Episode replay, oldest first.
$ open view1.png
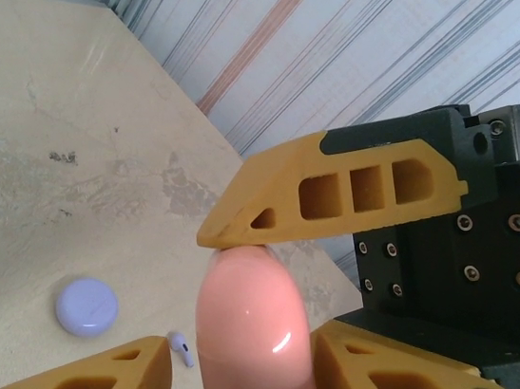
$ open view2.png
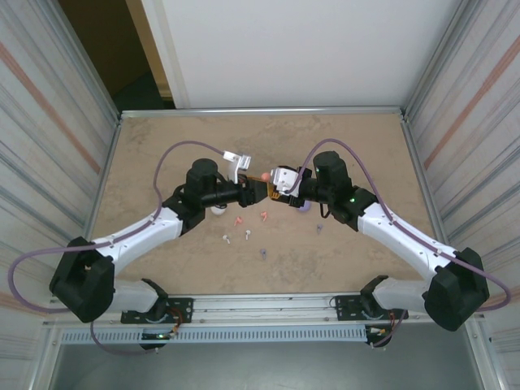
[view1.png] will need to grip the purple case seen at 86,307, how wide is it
0.048 metres
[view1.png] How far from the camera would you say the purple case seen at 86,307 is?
0.298 metres
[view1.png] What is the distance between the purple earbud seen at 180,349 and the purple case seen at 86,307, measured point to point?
0.101 metres
